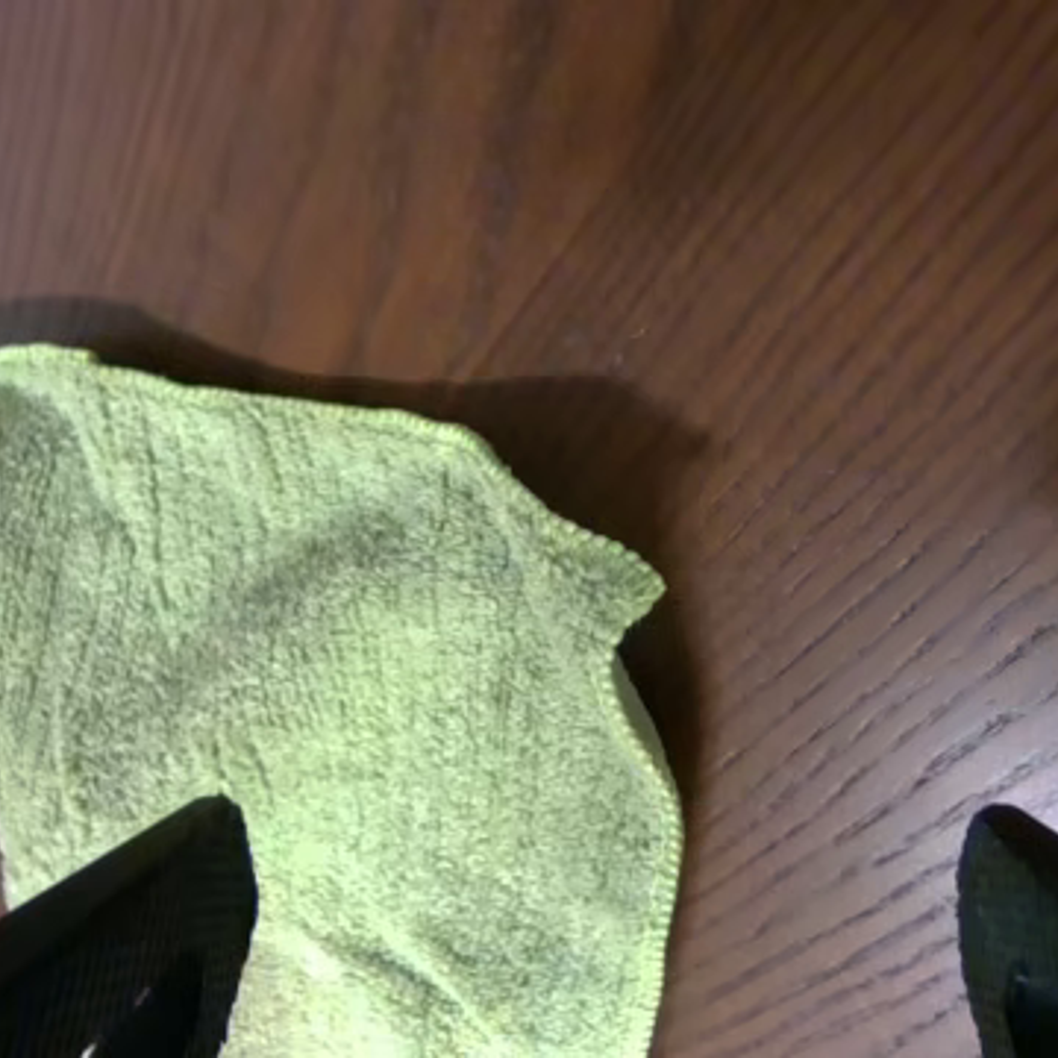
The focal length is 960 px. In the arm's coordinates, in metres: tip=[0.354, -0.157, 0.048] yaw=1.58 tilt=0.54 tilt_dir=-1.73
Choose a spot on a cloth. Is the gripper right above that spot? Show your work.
Cloth: at (295, 621)
Where the gripper would land: (803, 642)
Gap right in the image ≈ -0.101 m
Gap up in the image ≈ -0.018 m, ignoring height (the point only appears above the landing spot because of the viewpoint)
Image right, in the arm's axes = (cos(yaw), sin(yaw)) = (cos(1.58), sin(1.58)) = (-0.009, 1.000)
Image up, in the arm's axes = (-sin(yaw), cos(yaw)) = (-1.000, -0.009)
Move = gap right × image right + gap up × image up = -0.101 × (-0.009, 1.000) + (-0.018) × (-1.000, -0.009) = (0.019, -0.101) m
Goal = tip + move = (0.354, -0.157) + (0.019, -0.101) = (0.373, -0.258) m
Length of the move = √(0.019² + (-0.101)²) = 0.103 m
Lined up (within 0.02 m)? 0.103 ≥ 0.02, so no
